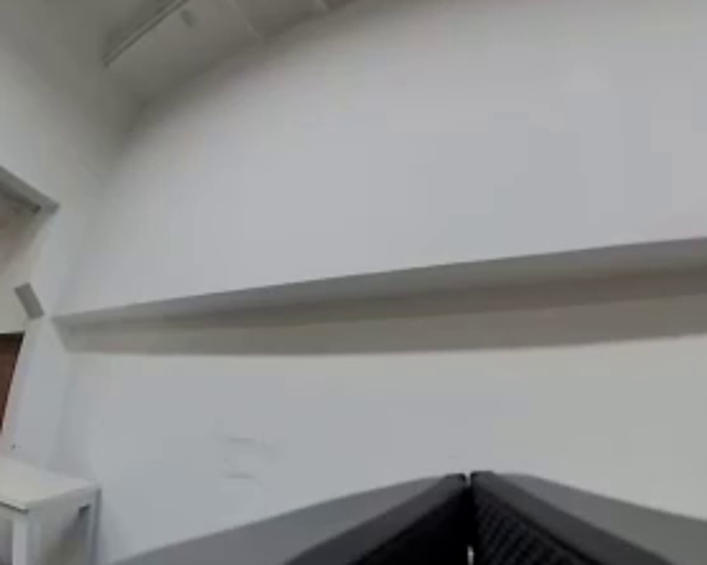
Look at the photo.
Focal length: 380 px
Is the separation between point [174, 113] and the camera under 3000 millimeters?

yes

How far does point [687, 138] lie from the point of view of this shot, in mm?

The camera is 600 millimeters from point [687, 138].

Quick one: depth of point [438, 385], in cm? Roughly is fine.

Looks like 85 centimeters.

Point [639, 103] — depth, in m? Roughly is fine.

Looks like 0.70 meters.

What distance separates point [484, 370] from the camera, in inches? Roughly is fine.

Roughly 32 inches from the viewpoint.

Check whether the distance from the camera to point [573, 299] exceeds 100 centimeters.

no

